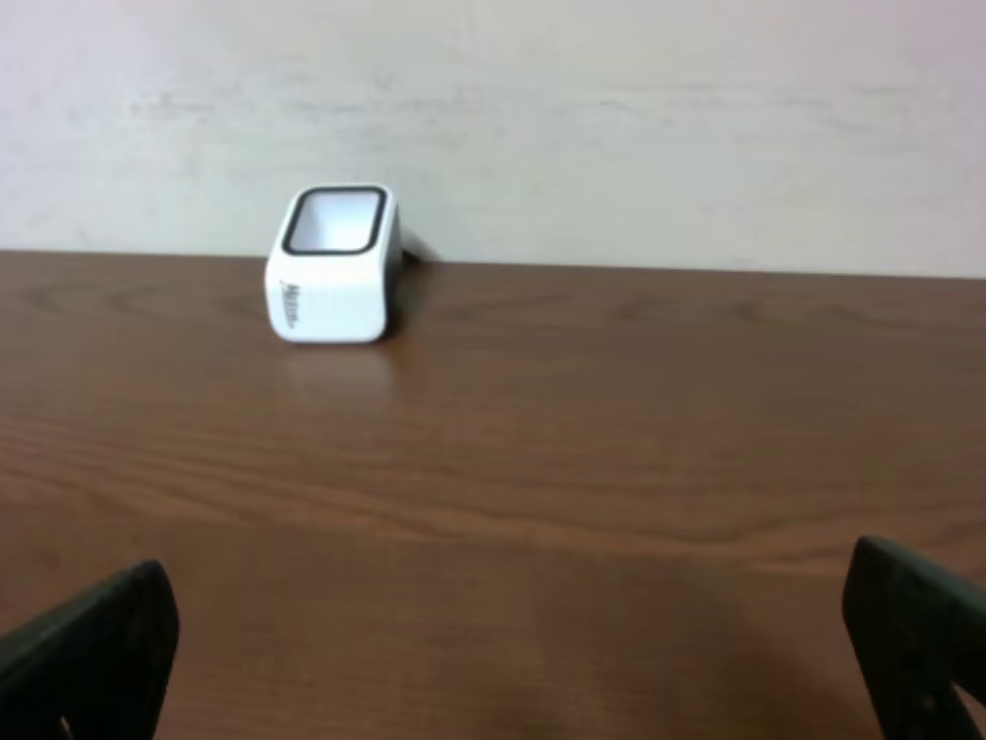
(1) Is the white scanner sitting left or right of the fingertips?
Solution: It's left for the white scanner.
